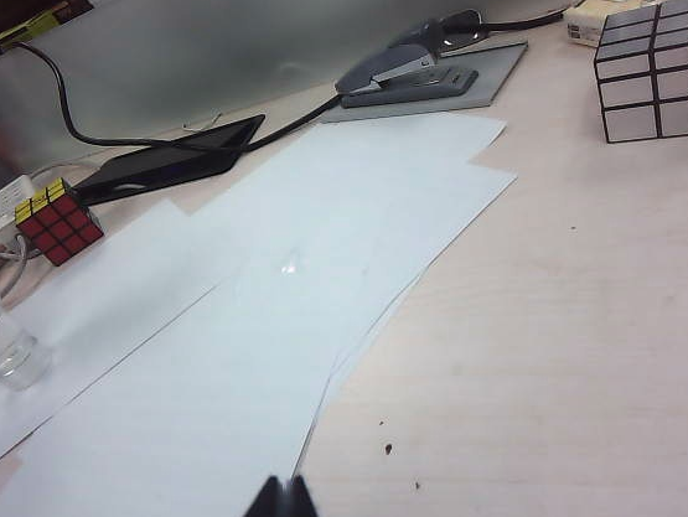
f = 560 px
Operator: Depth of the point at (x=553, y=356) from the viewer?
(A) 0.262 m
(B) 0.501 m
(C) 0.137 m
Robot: (A) 0.262 m
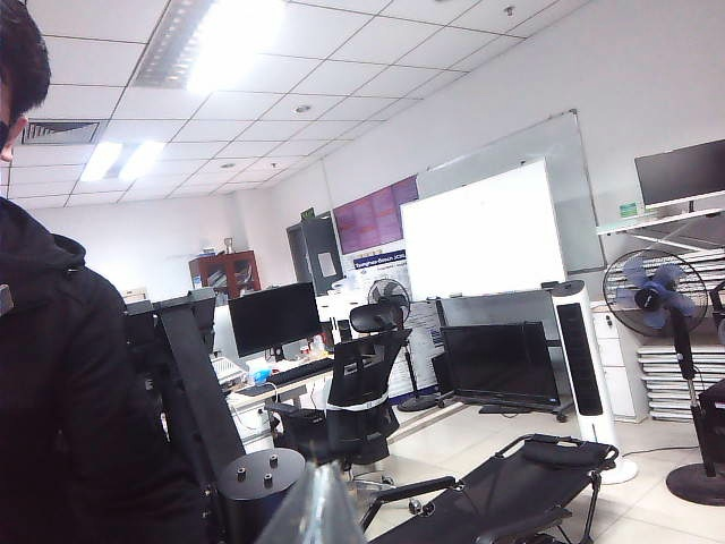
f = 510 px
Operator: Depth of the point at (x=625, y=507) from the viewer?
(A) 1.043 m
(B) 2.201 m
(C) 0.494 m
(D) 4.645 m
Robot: (B) 2.201 m
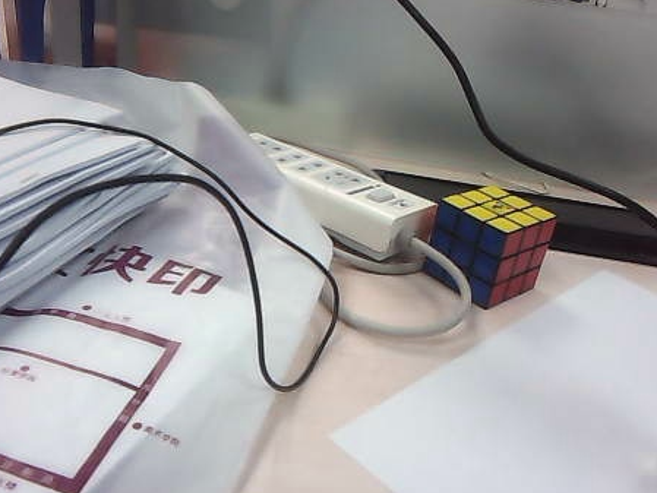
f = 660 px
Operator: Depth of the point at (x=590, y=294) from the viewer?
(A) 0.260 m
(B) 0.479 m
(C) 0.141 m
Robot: (B) 0.479 m
